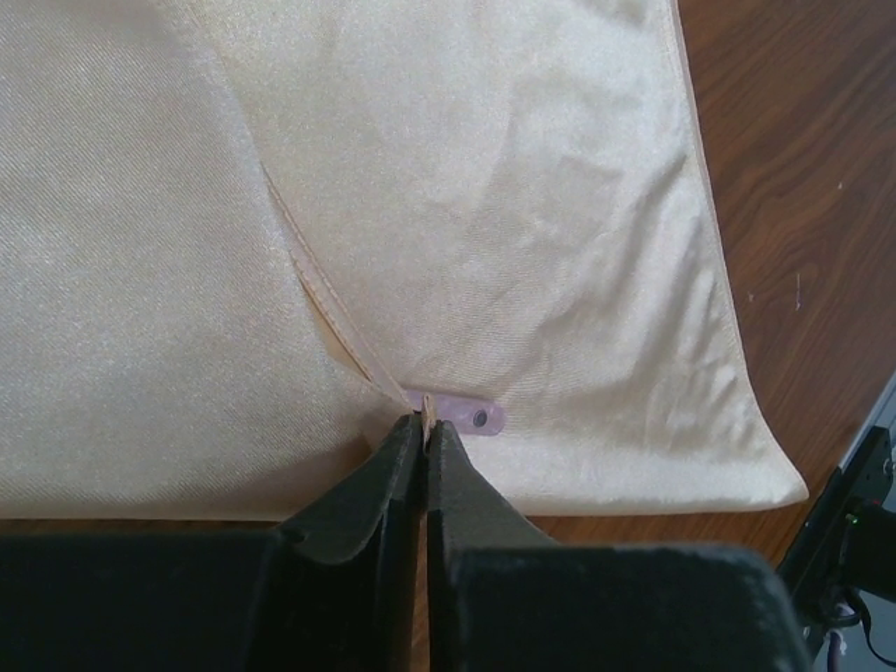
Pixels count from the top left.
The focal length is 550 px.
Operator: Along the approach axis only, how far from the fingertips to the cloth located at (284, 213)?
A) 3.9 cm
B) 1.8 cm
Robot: A) 3.9 cm
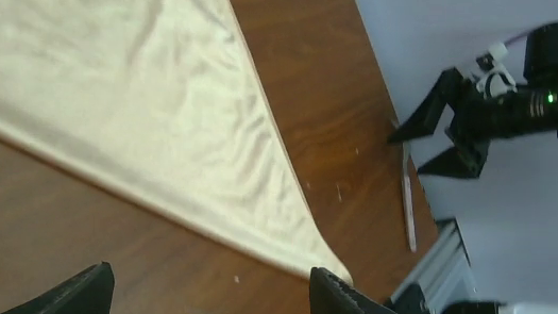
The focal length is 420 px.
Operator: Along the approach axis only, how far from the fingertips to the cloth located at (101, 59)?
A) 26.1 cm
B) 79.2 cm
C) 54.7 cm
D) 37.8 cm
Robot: A) 26.1 cm
